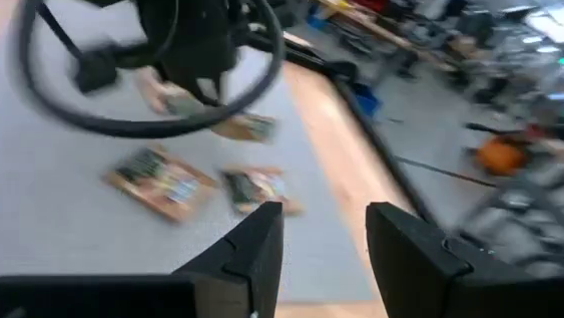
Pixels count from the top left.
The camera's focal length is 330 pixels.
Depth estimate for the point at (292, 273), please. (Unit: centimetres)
28.3

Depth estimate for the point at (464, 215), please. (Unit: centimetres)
252.0

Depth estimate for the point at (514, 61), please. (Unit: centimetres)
433.5

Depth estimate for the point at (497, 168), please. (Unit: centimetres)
336.4

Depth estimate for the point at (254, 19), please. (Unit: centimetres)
26.8

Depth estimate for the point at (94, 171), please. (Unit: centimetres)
26.4

